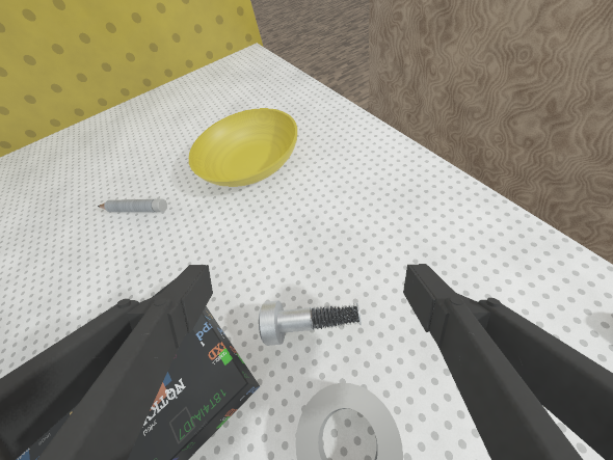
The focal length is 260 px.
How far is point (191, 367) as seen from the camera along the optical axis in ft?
0.576

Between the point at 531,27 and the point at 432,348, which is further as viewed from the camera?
the point at 531,27

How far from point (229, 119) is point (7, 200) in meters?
0.355

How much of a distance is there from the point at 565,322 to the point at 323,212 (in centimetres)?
19.3

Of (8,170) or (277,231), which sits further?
(8,170)

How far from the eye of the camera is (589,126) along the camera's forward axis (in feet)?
1.320

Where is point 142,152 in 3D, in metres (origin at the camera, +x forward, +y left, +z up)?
(0.392, 0.244, 0.116)

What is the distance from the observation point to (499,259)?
0.203m

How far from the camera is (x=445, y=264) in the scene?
0.208 m

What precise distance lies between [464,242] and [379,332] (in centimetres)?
10.4

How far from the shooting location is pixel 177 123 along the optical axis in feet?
1.389

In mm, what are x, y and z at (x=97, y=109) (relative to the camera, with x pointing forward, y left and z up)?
(498, 397, 229)

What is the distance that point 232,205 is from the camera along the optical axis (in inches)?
11.48

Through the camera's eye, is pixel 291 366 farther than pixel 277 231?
No

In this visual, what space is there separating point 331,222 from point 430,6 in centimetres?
55.2

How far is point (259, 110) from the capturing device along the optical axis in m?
0.336

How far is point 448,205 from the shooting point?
0.239m
